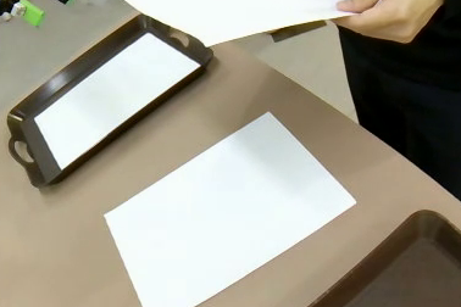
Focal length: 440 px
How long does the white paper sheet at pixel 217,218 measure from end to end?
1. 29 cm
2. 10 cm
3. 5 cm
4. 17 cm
1. 29 cm
